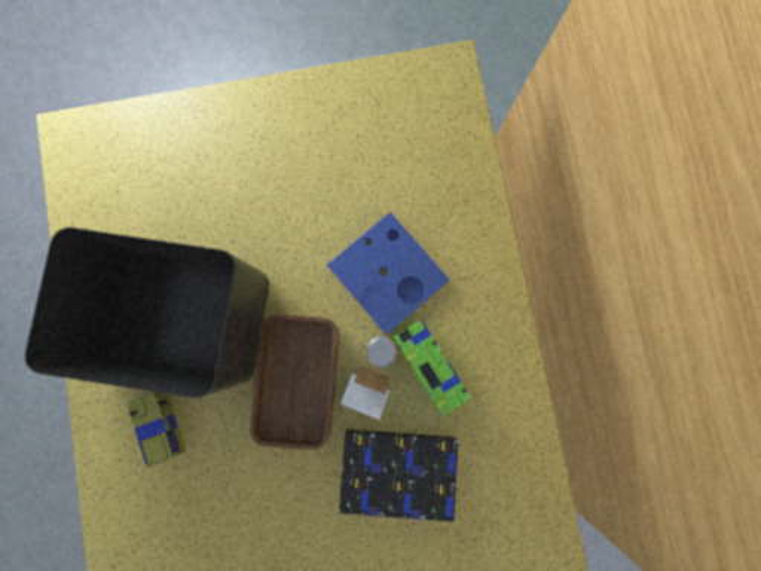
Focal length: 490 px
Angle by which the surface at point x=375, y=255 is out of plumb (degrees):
90
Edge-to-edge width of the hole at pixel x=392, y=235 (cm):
2.4
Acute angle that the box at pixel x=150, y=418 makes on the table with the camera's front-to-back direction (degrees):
20
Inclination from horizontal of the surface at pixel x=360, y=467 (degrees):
0
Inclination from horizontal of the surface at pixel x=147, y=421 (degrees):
0
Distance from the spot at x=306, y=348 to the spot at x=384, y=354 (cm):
20.2
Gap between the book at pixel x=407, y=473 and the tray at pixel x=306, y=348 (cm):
2.8
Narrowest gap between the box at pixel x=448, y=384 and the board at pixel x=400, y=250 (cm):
1.2
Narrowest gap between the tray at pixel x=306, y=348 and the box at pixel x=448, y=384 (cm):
10.7
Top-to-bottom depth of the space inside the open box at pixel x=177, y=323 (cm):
22.8
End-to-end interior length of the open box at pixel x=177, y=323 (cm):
29.4
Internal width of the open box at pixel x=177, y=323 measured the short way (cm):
22.8
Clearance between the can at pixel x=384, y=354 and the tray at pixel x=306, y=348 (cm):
6.1
